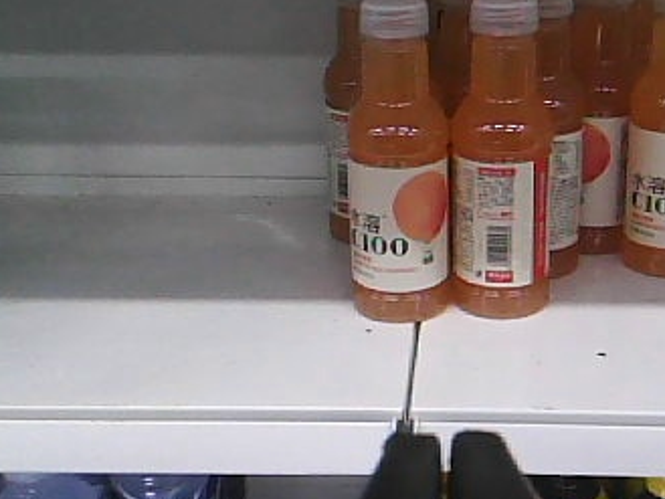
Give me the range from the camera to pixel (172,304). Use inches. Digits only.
26.9

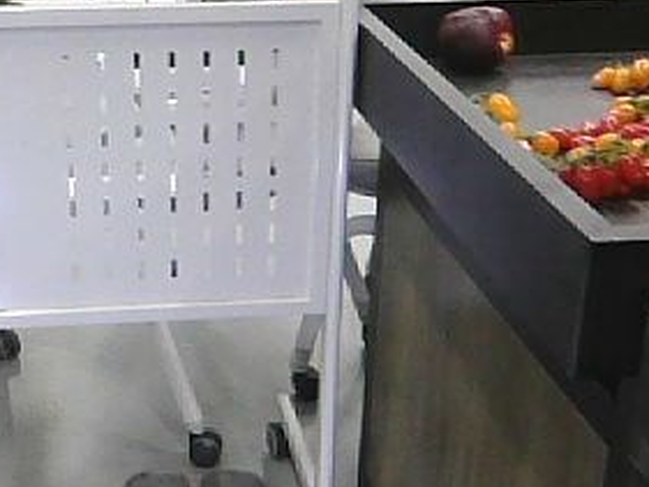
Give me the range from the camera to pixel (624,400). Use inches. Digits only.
33.3

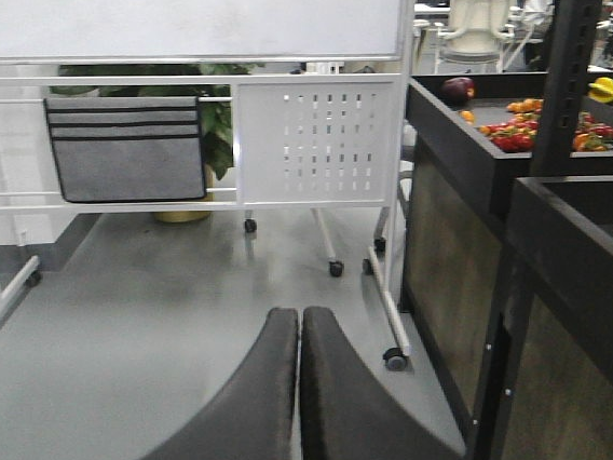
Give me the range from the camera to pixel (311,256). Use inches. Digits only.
85.9

